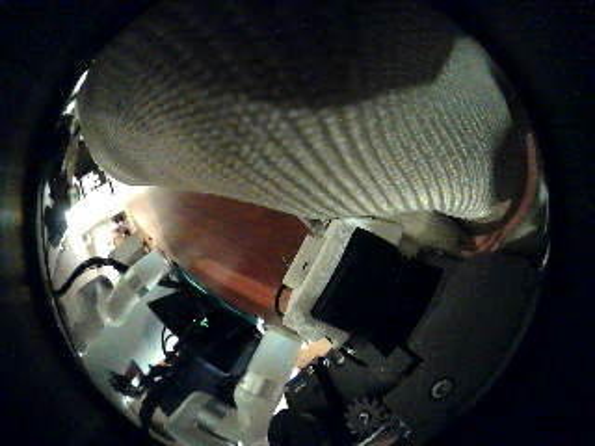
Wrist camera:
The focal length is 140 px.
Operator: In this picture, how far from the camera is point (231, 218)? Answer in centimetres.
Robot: It's about 7.9 centimetres away.
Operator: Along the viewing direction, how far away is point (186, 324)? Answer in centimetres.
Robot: About 31.2 centimetres.
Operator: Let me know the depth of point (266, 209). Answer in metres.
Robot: It's roughly 0.068 metres from the lens.
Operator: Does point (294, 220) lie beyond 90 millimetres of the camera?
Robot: no
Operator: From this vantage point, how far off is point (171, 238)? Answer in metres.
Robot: Around 0.137 metres.
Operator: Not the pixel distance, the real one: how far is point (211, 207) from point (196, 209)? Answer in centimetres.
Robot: About 1.9 centimetres.
